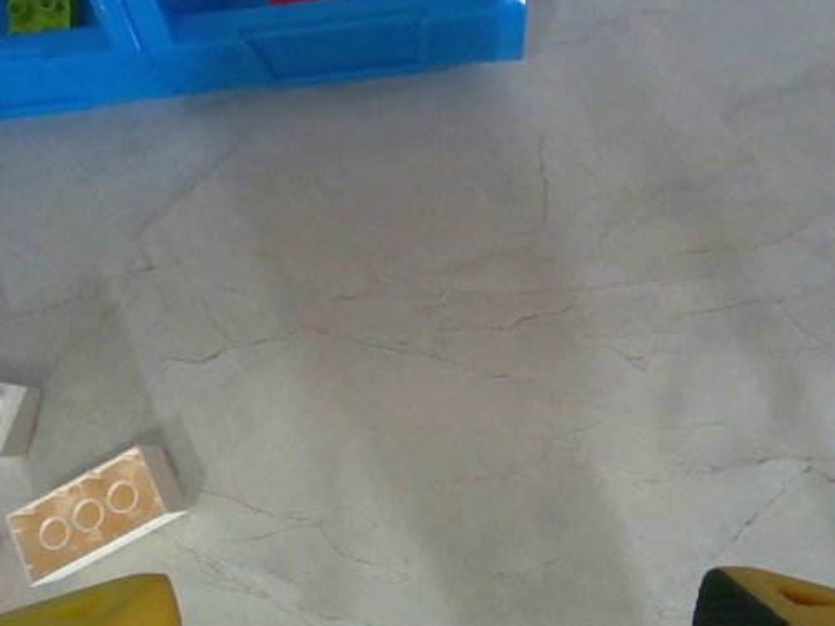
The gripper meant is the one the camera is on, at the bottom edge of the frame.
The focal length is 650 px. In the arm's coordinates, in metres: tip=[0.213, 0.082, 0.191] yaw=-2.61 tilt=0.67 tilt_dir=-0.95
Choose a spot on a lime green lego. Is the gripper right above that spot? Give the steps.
Lime green lego: at (45, 5)
Spot straight below the gripper: (466, 536)
Offset right in the picture ≈ -0.199 m
Offset up in the picture ≈ 0.253 m
Picture right, in the arm's axes = (cos(yaw), sin(yaw)) = (cos(-2.61), sin(-2.61)) = (-0.862, -0.507)
Picture up, in the arm's axes = (-sin(yaw), cos(yaw)) = (0.507, -0.862)
Move = offset right * picture right + offset up * picture up = -0.199 * (-0.862, -0.507) + 0.253 * (0.507, -0.862) = (0.300, -0.117) m
Goal = tip + move = (0.213, 0.082) + (0.300, -0.117) = (0.513, -0.035) m
Length of the move = sqrt(0.300^2 + (-0.117)^2) = 0.322 m
Lined up (within 0.02 m)? 0.322 >= 0.02, so no
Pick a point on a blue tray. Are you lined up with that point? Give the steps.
Blue tray: at (165, 30)
Spot straight below the gripper: (466, 536)
Offset right in the picture ≈ -0.112 m
Offset up in the picture ≈ 0.197 m
Picture right, in the arm's axes = (cos(yaw), sin(yaw)) = (cos(-2.61), sin(-2.61)) = (-0.862, -0.507)
Picture up, in the arm's axes = (-sin(yaw), cos(yaw)) = (0.507, -0.862)
Move = offset right * picture right + offset up * picture up = -0.112 * (-0.862, -0.507) + 0.197 * (0.507, -0.862) = (0.196, -0.113) m
Goal = tip + move = (0.213, 0.082) + (0.196, -0.113) = (0.409, -0.031) m
Length of the move = sqrt(0.196^2 + (-0.113)^2) = 0.226 m
Lined up (within 0.02 m)? 0.226 >= 0.02, so no
